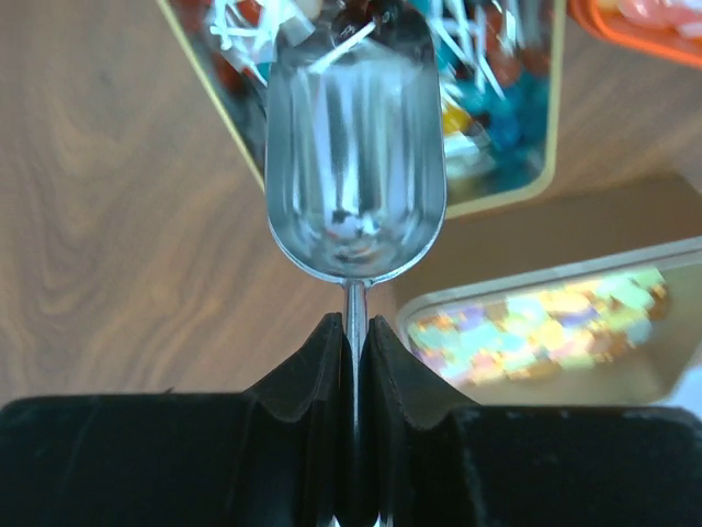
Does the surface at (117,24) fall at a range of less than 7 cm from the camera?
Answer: No
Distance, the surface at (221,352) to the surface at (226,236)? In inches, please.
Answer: The distance is about 5.0 in.
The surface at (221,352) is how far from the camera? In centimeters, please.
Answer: About 34.6 cm.
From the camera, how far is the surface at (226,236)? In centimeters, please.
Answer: About 25.8 cm from the camera.
